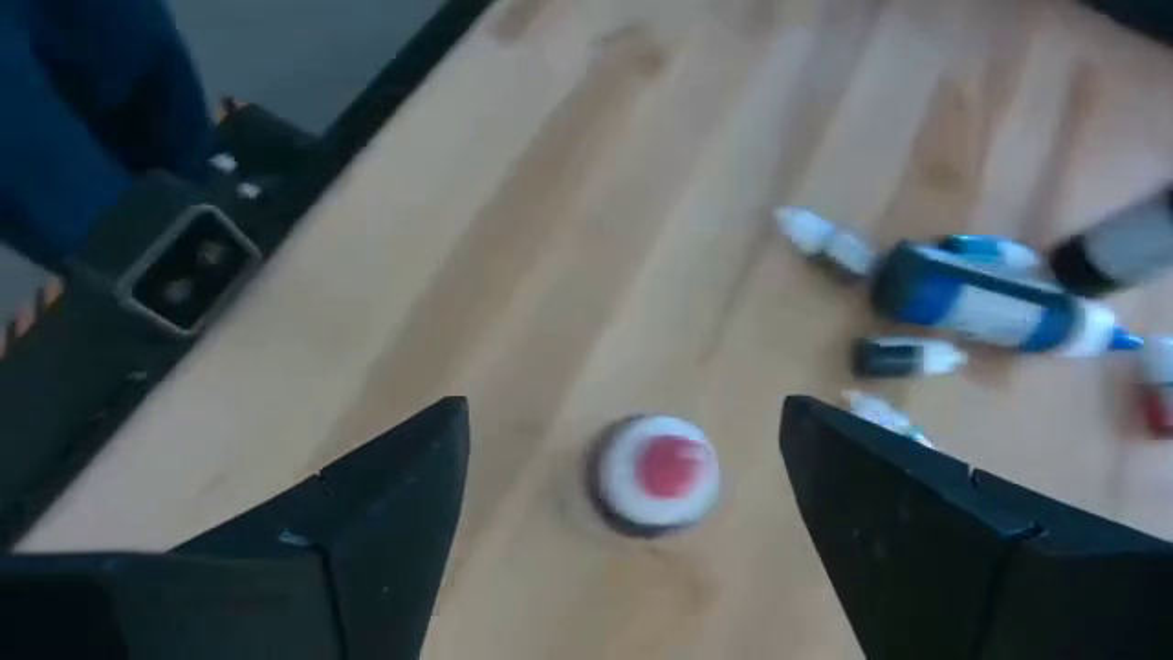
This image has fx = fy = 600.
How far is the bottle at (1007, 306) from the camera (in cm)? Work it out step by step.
Real size ≈ 3.3 cm
Opposite edges: (998, 346), (1016, 275)
Apparent size = sqrt((1016 - 998)^2 + (346 - 275)^2) = 73 px
Depth = focal length * real size / apparent size = 600 * 3.3 / 73 = 27.1 cm
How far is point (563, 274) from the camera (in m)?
0.271
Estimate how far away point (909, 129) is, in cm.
32.5
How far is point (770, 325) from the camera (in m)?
0.274
